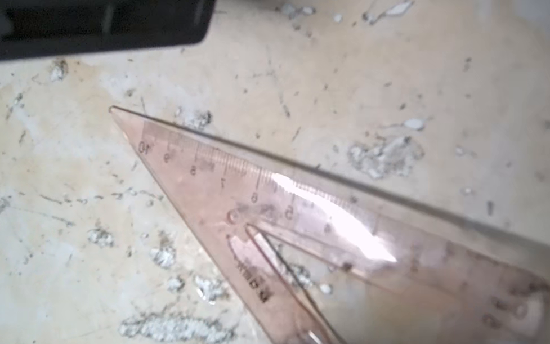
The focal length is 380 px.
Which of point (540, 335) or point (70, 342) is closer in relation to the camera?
point (540, 335)

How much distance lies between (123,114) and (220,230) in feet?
0.14

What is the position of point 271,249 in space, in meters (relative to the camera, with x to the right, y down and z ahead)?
(-0.001, 0.019, 0.097)

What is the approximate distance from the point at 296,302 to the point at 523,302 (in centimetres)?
5.0

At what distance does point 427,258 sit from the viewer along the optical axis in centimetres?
8.5

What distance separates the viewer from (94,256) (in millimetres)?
116

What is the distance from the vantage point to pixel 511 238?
0.263 feet

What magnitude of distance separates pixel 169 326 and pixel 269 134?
5.9 centimetres

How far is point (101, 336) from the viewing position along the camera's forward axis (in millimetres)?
116

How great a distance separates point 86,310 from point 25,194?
42 mm

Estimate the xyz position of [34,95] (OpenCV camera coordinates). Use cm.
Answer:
(-7.9, -2.3, 12.3)

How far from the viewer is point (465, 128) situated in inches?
3.24

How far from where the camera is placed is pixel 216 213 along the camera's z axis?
10.2cm

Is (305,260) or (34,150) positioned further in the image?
(34,150)

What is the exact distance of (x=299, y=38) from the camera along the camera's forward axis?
0.09 metres

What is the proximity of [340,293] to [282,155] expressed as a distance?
35mm

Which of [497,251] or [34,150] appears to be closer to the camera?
[497,251]

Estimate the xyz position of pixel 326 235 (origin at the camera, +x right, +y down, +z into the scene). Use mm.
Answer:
(13, 15, 93)

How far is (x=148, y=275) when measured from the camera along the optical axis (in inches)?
4.33

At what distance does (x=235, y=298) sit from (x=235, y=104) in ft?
0.16

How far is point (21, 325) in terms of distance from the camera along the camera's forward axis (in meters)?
0.13
